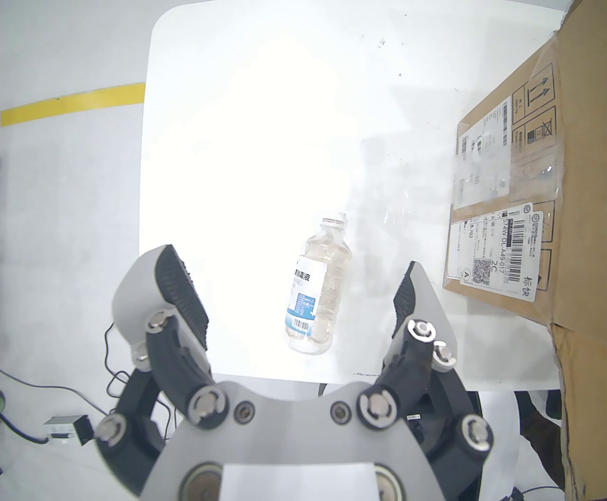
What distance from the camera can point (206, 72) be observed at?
34.6 cm

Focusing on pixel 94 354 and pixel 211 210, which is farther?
pixel 94 354

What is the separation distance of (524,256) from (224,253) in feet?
1.138

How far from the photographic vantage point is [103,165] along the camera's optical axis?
1.014m

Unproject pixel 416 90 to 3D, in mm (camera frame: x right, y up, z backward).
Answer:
(177, 237, -316)

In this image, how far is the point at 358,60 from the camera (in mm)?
325

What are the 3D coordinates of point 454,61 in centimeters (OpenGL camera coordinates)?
(23.5, 28.2, -30.7)

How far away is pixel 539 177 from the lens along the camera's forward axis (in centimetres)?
16.6

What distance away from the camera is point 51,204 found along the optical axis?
1.038 m

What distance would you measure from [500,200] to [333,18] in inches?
14.09

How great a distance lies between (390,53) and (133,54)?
132.5cm

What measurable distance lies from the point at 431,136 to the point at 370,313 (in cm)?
26.9

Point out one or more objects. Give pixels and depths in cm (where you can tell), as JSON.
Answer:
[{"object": "white table", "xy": [264, 118], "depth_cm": 34.0}, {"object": "clear bottle", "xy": [317, 294]}]

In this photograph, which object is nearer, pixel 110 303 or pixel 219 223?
pixel 219 223

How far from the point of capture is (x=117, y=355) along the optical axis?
101.6cm

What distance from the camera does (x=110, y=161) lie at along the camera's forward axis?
1011 millimetres

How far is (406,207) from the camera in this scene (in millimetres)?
322
